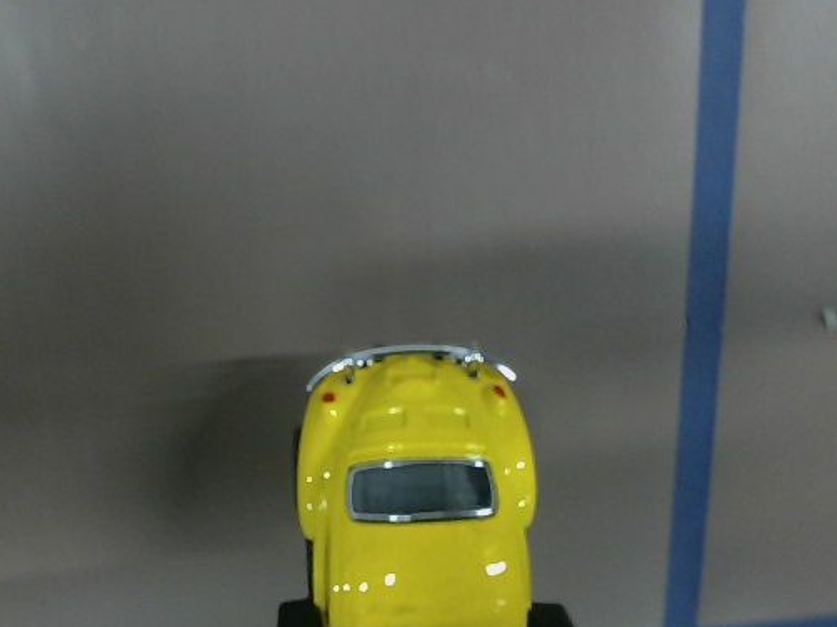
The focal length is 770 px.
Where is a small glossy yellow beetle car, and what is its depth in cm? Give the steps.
Location: (415, 479)
Edge pixels: (310, 560), (526, 556)
Span in the image = sqrt((526 - 310)^2 + (560 - 556)^2) = 216 px
Real span ≈ 4.0 cm
Distance = focal length * real span / span in the image = 770 * 4.0 / 216 = 14.3 cm
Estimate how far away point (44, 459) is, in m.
0.20
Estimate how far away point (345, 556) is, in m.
0.14
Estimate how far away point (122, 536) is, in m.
0.21
